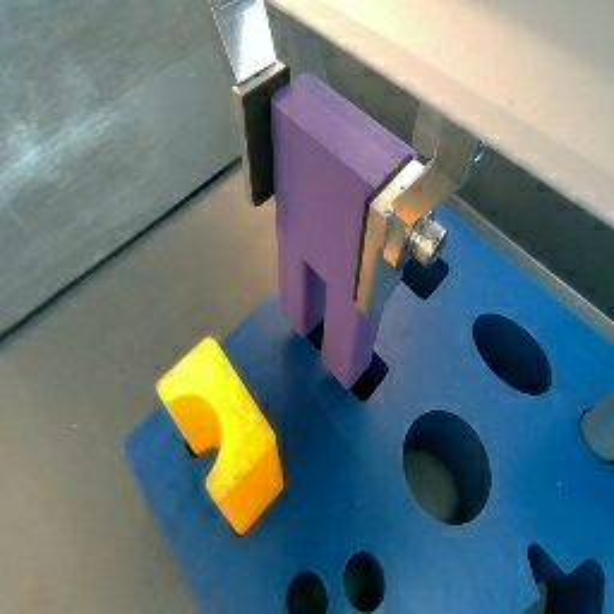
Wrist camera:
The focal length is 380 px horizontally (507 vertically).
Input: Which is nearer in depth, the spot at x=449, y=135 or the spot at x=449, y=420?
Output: spot at x=449, y=135
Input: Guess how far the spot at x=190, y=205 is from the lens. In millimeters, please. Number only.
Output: 341
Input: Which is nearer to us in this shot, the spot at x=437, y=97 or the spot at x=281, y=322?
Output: spot at x=437, y=97
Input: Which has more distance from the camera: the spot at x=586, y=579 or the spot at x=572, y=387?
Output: spot at x=572, y=387
